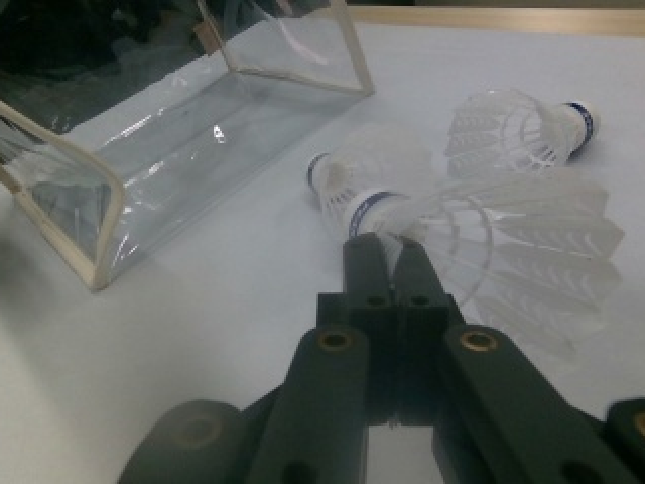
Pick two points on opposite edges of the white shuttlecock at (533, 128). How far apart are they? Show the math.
Physical size ≈ 7.5 cm
Opposite edges: (450, 136), (597, 123)
Size in the image = √((597 - 450)² + (136 - 123)²) = 148 px
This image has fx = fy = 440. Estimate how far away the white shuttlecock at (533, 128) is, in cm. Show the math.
Depth = focal length · physical size / size in the image = 440 · 7.5 / 148 = 22.3 cm
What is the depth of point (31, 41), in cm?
20.9
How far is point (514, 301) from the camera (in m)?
0.132
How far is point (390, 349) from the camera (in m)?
0.080
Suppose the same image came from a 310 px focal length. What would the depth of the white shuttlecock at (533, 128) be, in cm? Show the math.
Depth = focal length · physical size / size in the image = 310 · 7.5 / 148 = 15.7 cm
